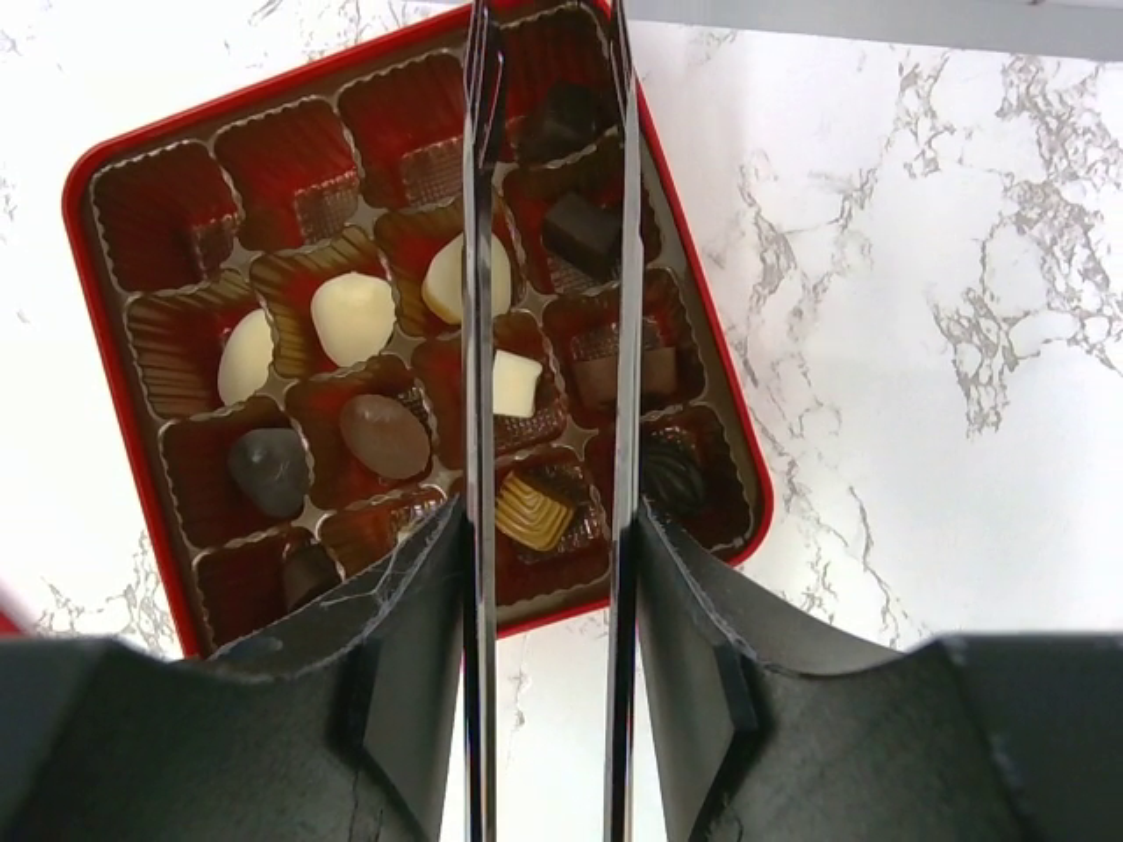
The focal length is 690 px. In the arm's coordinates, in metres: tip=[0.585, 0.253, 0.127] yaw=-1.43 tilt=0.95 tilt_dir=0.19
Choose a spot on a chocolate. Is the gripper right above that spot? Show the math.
Chocolate: at (383, 434)
Going straight down, the gripper lands at: (570, 504)
Offset right in the image ~ -0.065 m
Offset up in the image ~ 0.024 m
Image right, in the arm's axes = (cos(yaw), sin(yaw)) = (cos(-1.43), sin(-1.43)) = (0.140, -0.990)
Image up, in the arm's axes = (-sin(yaw), cos(yaw)) = (0.990, 0.140)
Move = offset right * image right + offset up * image up = -0.065 * (0.140, -0.990) + 0.024 * (0.990, 0.140) = (0.015, 0.068) m
Target = tip + move = (0.585, 0.253) + (0.015, 0.068) = (0.600, 0.321) m
Length of the move = sqrt(0.015**2 + 0.068**2) = 0.070 m
Lined up (within 0.02 m)? 0.070 >= 0.02, so no
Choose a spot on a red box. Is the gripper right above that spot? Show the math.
Red box: at (220, 211)
Going straight down, the gripper lands at: (570, 504)
Offset right in the image ~ -0.127 m
Offset up in the image ~ 0.108 m
Image right, in the arm's axes = (cos(yaw), sin(yaw)) = (cos(-1.43), sin(-1.43)) = (0.140, -0.990)
Image up, in the arm's axes = (-sin(yaw), cos(yaw)) = (0.990, 0.140)
Move = offset right * image right + offset up * image up = -0.127 * (0.140, -0.990) + 0.108 * (0.990, 0.140) = (0.089, 0.141) m
Target = tip + move = (0.585, 0.253) + (0.089, 0.141) = (0.674, 0.394) m
Length of the move = sqrt(0.089**2 + 0.141**2) = 0.167 m
Lined up (within 0.02 m)? 0.167 >= 0.02, so no
